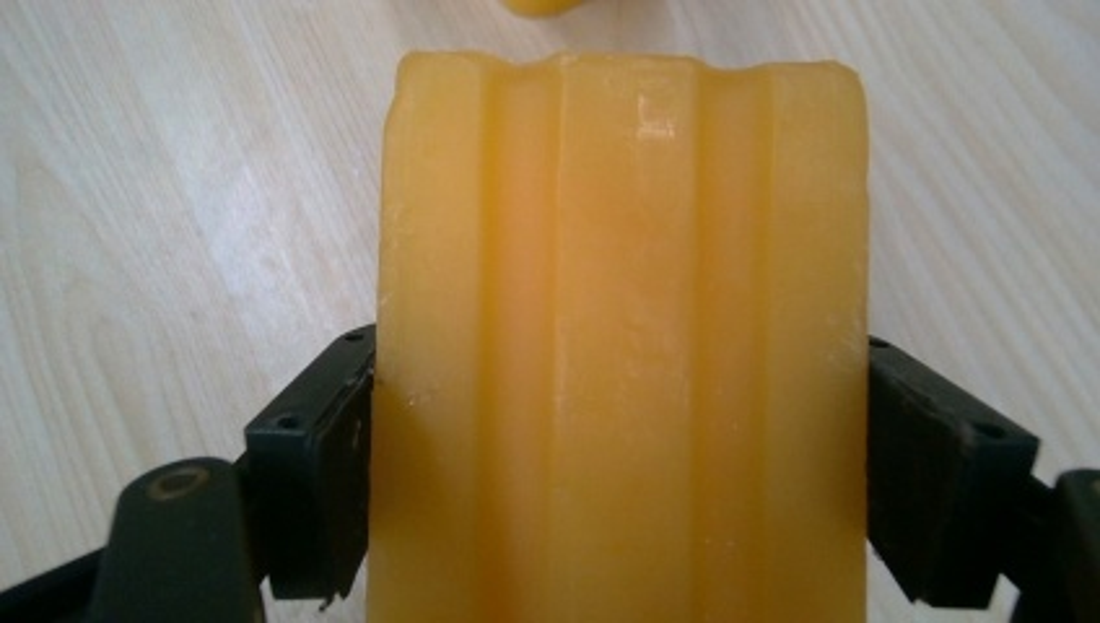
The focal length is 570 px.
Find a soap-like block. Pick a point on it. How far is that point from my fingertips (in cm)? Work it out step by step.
Where the fingertips would meet: pixel (593, 344), depth ≈ 11.2 cm
Soap-like block: pixel (616, 460), depth ≈ 7.4 cm
Ahead = object depth - fingertip depth = 7.4 - 11.2 = -3.8 cm
Right of the fingertips ≈ 0.0 cm
Down from the fingertips ≈ 1.3 cm
Total distance = sqrt(ahead^2 + right^2 + down^2) = sqrt((-3.8)^2 + 0.0^2 + 1.3^2) = 4.0 cm
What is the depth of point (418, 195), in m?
0.077
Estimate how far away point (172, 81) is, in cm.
16.2
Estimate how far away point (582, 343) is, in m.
0.074
